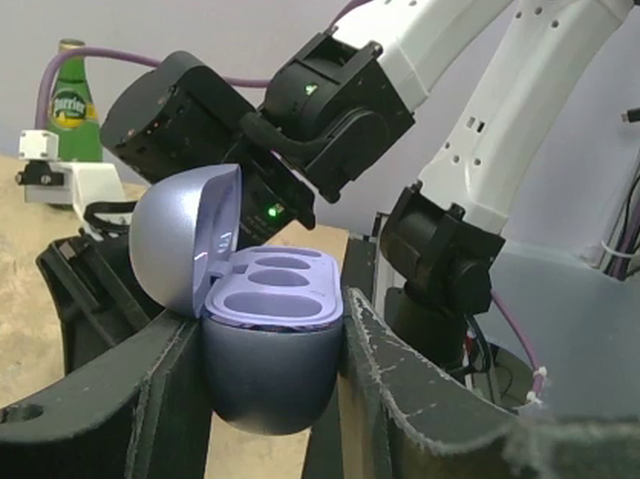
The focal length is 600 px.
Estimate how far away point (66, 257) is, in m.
0.351
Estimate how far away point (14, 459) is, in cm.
4.4
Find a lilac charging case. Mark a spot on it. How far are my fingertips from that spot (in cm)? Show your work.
Where the fingertips would meet: pixel (276, 305), depth ≈ 14.8 cm
Lilac charging case: pixel (267, 305), depth ≈ 11.6 cm
Forward = object depth - fingertip depth = 11.6 - 14.8 = -3.2 cm
Right of the fingertips ≈ 0.0 cm
Down from the fingertips ≈ -0.5 cm
Distance = sqrt(forward^2 + right^2 + down^2) = sqrt((-3.2)^2 + 0.0^2 + (-0.5)^2) = 3.2 cm
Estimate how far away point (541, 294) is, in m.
0.675
